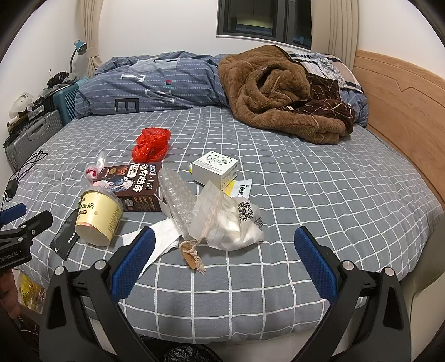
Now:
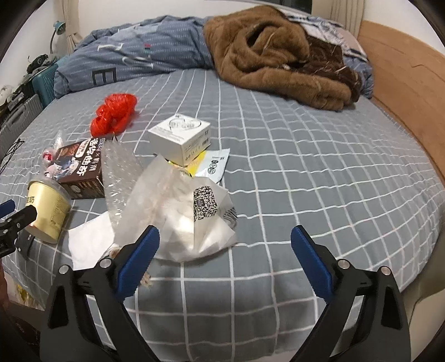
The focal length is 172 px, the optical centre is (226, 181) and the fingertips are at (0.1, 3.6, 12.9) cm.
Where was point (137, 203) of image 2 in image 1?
[203, 211]
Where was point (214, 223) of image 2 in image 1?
[251, 225]
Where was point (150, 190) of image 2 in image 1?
[210, 203]
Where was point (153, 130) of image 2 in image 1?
[196, 162]
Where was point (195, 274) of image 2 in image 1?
[236, 261]
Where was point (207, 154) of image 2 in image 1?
[236, 183]
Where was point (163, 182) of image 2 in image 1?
[216, 199]
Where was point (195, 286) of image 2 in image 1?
[237, 269]
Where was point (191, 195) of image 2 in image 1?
[232, 208]
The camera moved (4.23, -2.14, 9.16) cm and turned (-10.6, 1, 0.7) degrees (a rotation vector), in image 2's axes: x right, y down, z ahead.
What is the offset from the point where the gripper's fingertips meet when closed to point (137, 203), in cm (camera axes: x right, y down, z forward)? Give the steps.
Match in image 1: (203, 211)
Lens distortion: too large to triangulate
Depth ≈ 14.0 cm
Right of the camera ≈ -8.1 cm
Down from the camera ≈ 2.0 cm
Offset = (right, down, depth) − fingertips = (-8.1, 2.0, 14.0) − (0.1, 3.6, 12.9) = (-8.2, -1.6, 1.1) cm
Between the fingers? no
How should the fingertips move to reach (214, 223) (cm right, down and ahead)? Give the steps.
Match in image 1: (251, 225)
Lens distortion: small
With the camera's turn undone = (251, 225) rotated by (10.6, -1, -0.7) degrees = (248, 192)
Parallax in x = 248 − 214 = 34 px
Pixels from centre = 248 − 226 = 22 px
Depth = (focal length × move right − pixels from centre × move ahead) ÷ parallax = (172 × 4.23 − 22 × 9.16) ÷ 34 = (727.56 − 201.52) ÷ 34 = 526.04 ÷ 34 = 15.5 cm
Right of the camera = (x − centre x) × depth ÷ focal length = (214 − 226) × 15.5 ÷ 172 = -1.1 cm
Down from the camera = (y − centre y) × depth ÷ focal length = (223 − 181) × 15.5 ÷ 172 = 3.8 cm
Offset = (right, down, depth) − fingertips = (-1.1, 3.8, 15.5) − (0.1, 3.6, 12.9) = (-1.2, 0.2, 2.6) cm
Between the fingers? no
